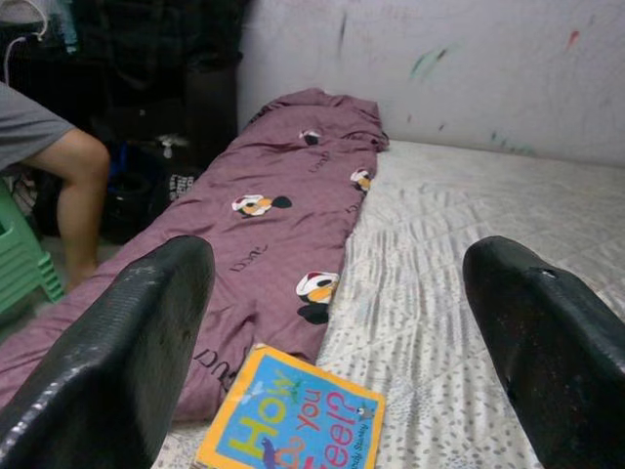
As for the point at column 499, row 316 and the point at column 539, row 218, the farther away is the point at column 539, row 218.
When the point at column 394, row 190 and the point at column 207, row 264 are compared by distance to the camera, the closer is the point at column 207, row 264.
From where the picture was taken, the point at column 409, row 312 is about 66.3cm away.
